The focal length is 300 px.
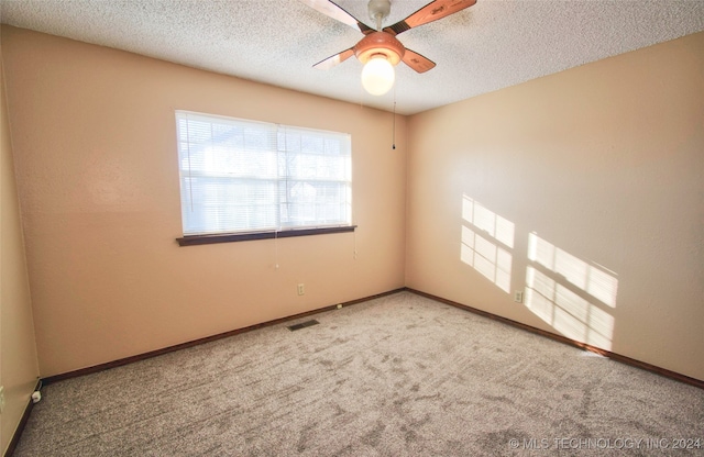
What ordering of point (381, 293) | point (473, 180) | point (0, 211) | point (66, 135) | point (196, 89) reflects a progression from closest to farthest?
point (0, 211) → point (66, 135) → point (196, 89) → point (473, 180) → point (381, 293)

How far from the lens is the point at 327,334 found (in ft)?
9.75

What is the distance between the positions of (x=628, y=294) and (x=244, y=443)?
3027mm

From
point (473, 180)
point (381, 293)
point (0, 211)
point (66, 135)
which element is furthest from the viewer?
point (381, 293)

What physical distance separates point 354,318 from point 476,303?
146cm

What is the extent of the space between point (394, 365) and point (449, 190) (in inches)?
89.7

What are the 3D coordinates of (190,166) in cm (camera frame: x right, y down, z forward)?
(-145, -56, 270)

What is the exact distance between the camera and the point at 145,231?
251 centimetres

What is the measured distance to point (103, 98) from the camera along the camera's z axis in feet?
7.54

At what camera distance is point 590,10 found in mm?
1841

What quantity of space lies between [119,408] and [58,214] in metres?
1.44

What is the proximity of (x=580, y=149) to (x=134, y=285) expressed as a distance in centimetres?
400

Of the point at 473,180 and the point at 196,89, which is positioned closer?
the point at 196,89

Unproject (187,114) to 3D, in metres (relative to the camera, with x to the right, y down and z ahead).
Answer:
(-1.46, -1.01, 2.67)

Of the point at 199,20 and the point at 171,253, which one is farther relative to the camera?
the point at 171,253

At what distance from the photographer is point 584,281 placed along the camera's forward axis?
268 cm

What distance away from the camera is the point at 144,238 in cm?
250

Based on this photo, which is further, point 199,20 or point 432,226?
point 432,226

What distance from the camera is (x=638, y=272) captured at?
2.40 metres

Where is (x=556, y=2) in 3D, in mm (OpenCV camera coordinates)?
(1209, -1339, 1775)

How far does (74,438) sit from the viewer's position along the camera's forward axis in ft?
5.53

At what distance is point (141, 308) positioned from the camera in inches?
98.7

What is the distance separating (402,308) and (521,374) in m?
1.58
